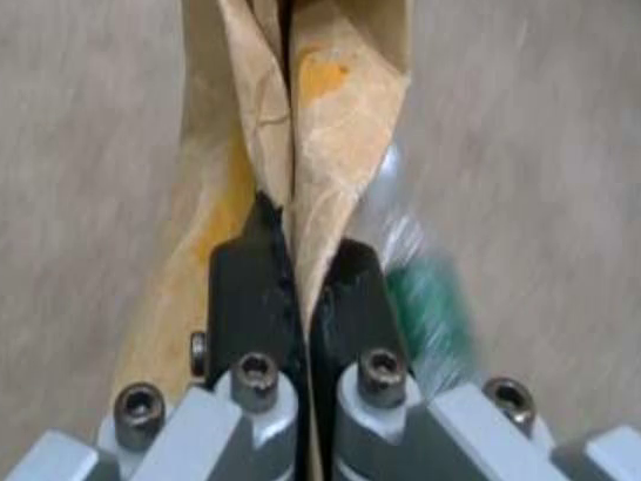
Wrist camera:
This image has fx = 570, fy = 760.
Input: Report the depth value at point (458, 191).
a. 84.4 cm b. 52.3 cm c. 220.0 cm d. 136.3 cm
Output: b.
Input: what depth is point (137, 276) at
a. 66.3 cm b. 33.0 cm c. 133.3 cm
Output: b.
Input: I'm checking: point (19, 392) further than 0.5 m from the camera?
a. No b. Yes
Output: a.
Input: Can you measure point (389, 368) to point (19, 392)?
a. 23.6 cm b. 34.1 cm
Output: a.
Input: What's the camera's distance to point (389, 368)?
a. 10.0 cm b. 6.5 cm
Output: a.
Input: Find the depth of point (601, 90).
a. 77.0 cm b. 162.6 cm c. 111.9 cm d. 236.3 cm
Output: a.
